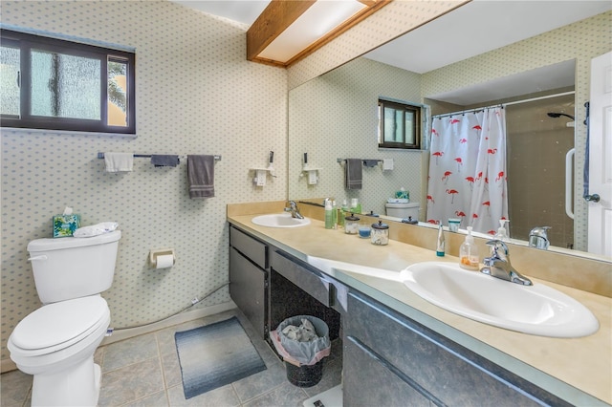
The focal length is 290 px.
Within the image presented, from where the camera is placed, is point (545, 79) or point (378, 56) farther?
point (378, 56)

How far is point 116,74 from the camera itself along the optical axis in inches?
82.3

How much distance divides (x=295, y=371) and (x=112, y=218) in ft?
5.27

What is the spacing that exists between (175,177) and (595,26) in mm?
2385

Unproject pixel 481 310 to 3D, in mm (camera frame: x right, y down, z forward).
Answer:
(640, 393, 1066)

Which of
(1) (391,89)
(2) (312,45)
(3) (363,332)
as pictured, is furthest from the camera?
(2) (312,45)

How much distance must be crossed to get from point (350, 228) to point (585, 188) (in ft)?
3.79

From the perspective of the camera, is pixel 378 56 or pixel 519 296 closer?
pixel 519 296

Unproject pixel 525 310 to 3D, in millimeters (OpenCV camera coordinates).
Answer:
(719, 353, 958)

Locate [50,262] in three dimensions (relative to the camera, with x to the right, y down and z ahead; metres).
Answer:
(-1.49, 0.34, 1.70)

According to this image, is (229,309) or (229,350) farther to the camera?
(229,309)

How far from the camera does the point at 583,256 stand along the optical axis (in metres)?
1.01

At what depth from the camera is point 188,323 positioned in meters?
2.38

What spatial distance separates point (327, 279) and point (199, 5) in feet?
7.32

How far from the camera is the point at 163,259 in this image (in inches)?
84.1

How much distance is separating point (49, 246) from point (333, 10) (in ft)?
7.19

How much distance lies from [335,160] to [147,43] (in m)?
1.60

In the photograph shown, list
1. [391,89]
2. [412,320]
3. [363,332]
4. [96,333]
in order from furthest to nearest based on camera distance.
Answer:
[391,89] > [96,333] > [363,332] > [412,320]

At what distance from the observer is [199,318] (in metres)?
2.44

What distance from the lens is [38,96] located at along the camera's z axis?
1.86 m

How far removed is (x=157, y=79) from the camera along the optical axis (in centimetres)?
215

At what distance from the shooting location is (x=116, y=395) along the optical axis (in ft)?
5.28

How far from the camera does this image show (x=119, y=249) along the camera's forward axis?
211 cm
